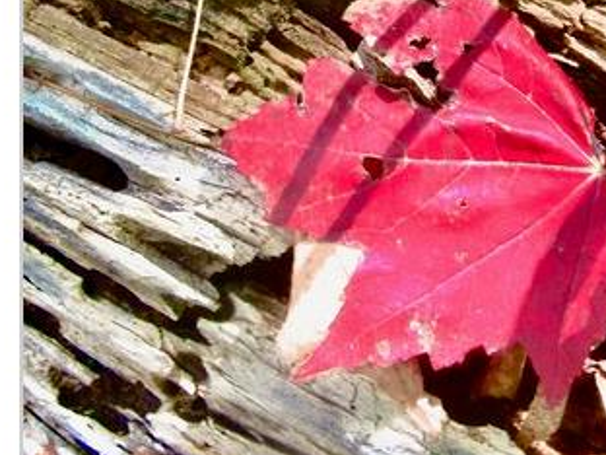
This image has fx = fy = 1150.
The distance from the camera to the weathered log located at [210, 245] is 24.8 centimeters.
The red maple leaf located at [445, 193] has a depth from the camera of 23.2 centimeters.
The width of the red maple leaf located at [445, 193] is 8.7 centimeters.
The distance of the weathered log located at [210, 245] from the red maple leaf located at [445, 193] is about 5.4 centimeters.
